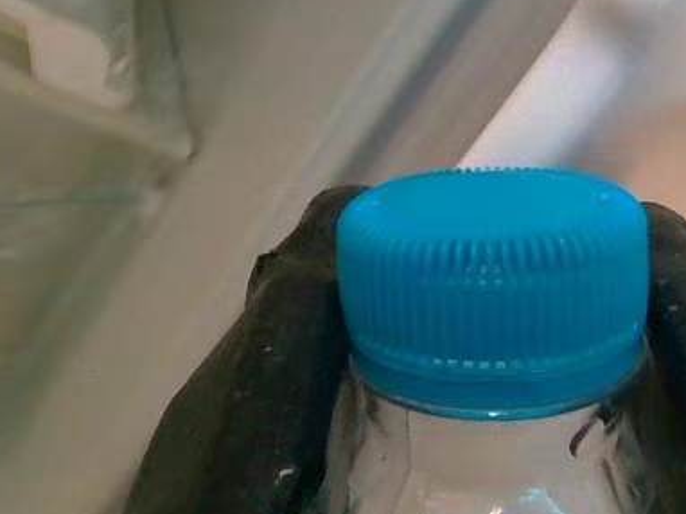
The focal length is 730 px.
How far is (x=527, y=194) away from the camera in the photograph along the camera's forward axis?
0.237ft

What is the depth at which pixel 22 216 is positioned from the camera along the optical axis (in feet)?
1.02

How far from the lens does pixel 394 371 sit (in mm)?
67

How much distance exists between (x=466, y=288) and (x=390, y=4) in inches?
6.20

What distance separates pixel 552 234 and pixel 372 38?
15.4 centimetres

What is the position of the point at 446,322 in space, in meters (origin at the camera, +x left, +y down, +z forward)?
(-0.009, 0.006, 0.063)

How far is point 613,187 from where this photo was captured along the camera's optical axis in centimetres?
7.2

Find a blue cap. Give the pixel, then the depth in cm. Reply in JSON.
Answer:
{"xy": [491, 263], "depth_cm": 6.2}

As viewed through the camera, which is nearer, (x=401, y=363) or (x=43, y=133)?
(x=401, y=363)

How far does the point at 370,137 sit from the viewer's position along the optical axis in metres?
0.20

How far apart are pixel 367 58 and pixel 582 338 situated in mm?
156

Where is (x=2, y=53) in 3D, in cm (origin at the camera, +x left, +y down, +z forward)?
(12.0, -7.3, 26.1)

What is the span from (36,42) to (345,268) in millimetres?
232

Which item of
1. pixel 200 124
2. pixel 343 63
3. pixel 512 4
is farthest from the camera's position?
pixel 200 124

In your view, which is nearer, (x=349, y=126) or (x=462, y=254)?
(x=462, y=254)

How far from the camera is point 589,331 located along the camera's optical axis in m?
0.06

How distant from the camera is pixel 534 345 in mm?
62

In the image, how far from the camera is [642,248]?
0.07 meters
